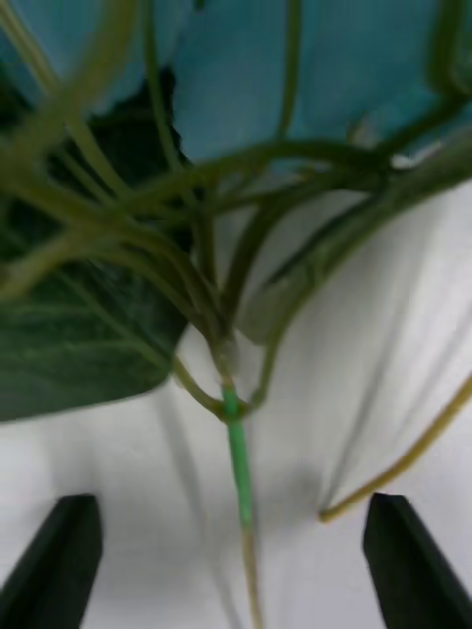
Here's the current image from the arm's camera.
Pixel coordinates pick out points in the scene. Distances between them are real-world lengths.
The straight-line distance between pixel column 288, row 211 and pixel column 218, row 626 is 13.6 centimetres.
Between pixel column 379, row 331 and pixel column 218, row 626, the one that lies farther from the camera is pixel column 218, row 626.
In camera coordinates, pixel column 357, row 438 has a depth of 11.3 centimetres.
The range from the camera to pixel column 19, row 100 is 6.8 centimetres.
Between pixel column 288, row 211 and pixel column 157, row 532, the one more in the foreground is pixel column 288, row 211.
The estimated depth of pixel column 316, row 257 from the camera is 9.1 centimetres.
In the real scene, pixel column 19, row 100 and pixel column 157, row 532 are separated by 10.9 centimetres, point to point.
